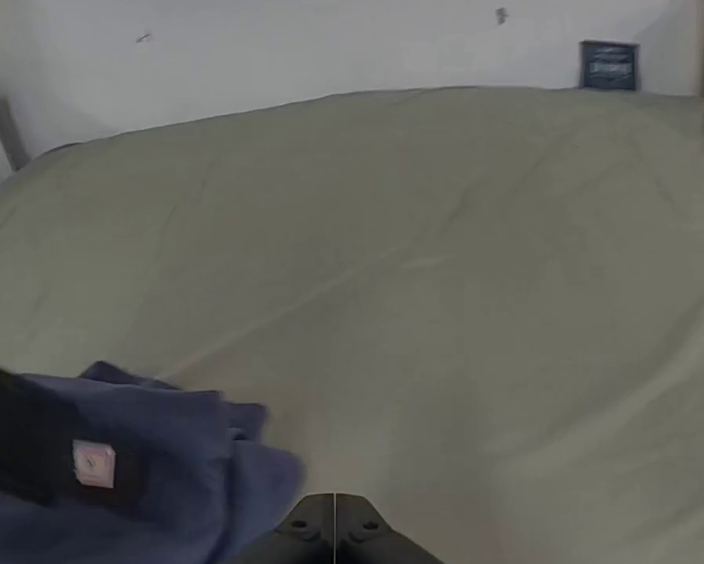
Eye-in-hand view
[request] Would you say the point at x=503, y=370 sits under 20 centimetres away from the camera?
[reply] No.
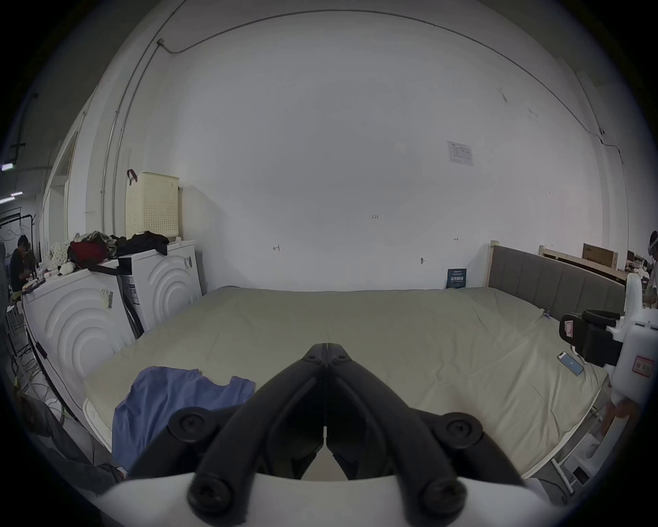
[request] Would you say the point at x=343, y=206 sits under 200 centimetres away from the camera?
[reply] Yes.
